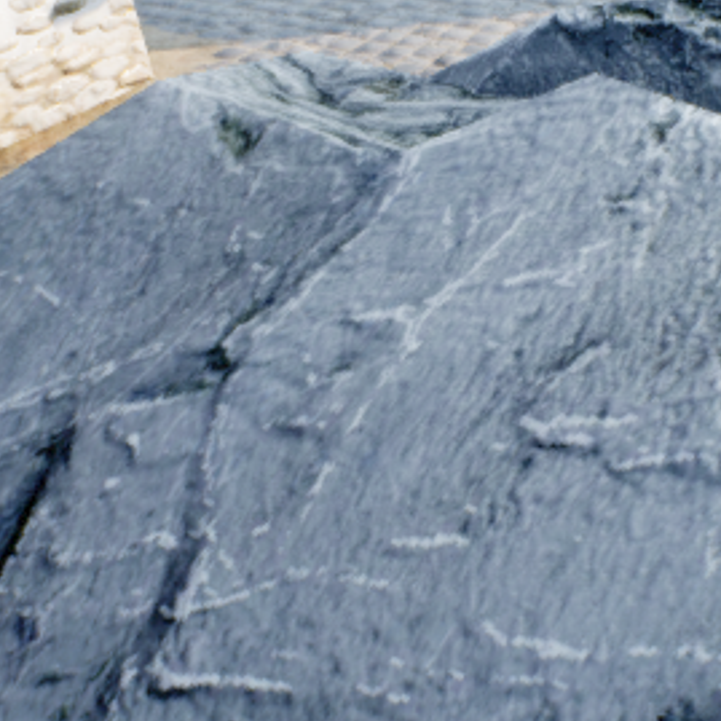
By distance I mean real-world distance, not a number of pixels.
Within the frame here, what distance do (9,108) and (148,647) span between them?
483cm

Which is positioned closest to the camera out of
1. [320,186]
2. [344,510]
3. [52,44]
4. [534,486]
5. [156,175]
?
[534,486]

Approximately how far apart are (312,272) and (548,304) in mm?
586

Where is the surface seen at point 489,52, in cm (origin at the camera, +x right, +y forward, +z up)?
(48, 299, 114)

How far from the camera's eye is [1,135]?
588 cm

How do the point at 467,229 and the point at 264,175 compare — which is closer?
the point at 467,229

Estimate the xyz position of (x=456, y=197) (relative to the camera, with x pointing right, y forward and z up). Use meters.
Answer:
(0.24, 2.02, 0.40)

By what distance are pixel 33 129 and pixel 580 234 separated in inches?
202

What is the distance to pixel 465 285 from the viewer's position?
1.93 m

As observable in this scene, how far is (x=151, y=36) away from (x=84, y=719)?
6.45 m

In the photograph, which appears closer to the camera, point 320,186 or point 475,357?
point 475,357

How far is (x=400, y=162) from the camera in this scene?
2.11 m

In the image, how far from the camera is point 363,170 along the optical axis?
2146 millimetres

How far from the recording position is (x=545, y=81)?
2.67 metres

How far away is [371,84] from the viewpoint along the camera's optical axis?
295 cm

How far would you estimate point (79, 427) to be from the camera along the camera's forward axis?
227cm

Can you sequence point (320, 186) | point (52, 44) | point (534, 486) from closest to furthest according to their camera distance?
1. point (534, 486)
2. point (320, 186)
3. point (52, 44)

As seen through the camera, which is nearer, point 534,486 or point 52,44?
point 534,486

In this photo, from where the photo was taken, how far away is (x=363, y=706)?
6.15 feet

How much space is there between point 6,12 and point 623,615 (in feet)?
18.0

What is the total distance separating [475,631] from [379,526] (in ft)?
0.93

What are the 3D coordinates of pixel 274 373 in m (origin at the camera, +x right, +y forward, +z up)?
(-0.18, 2.03, -0.01)

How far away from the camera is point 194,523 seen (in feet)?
6.67
